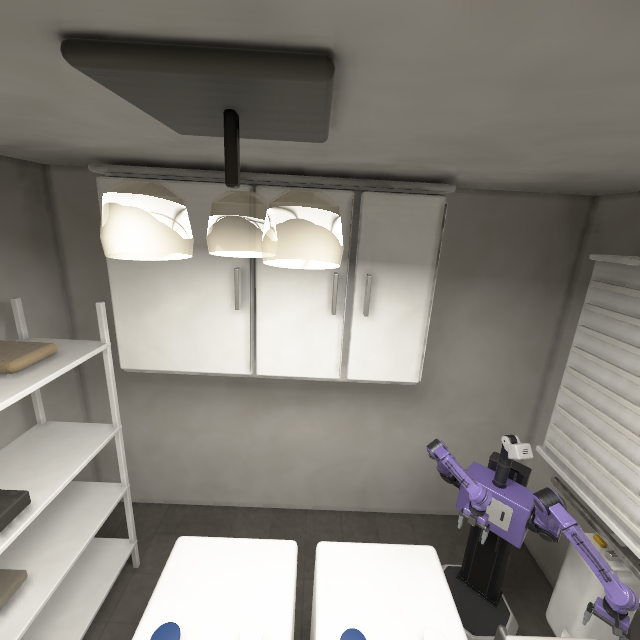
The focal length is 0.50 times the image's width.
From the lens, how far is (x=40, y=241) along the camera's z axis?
2.128 meters

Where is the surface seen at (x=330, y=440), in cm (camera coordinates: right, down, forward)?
(8.6, 99.2, 272.1)

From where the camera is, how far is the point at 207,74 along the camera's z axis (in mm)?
551

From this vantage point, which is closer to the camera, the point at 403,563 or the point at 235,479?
the point at 403,563

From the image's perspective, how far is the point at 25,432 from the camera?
1937 mm

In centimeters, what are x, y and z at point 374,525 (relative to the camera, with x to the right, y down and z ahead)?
(46.2, 174.1, 280.0)

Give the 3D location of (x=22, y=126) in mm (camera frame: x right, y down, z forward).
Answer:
(-1036, -674, 1152)

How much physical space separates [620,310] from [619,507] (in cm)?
93.8

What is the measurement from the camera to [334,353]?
194.4cm

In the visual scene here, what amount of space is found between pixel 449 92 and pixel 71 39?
674mm

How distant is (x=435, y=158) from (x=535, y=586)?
2.989m

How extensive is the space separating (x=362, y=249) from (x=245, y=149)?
75.5 centimetres

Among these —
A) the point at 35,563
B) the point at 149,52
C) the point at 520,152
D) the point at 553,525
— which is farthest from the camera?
the point at 35,563

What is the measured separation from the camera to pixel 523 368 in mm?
2541

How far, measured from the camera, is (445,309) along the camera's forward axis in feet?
7.897

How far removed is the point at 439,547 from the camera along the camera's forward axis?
2.639m

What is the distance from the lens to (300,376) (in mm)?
1987

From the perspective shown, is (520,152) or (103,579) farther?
(103,579)

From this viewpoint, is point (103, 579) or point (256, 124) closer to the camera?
point (256, 124)

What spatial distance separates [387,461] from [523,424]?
3.740 ft

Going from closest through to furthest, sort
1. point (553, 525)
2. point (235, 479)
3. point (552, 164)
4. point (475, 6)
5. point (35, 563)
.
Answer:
point (475, 6), point (552, 164), point (553, 525), point (35, 563), point (235, 479)

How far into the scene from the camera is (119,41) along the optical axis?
53.1 centimetres

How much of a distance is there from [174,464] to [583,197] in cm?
364.7
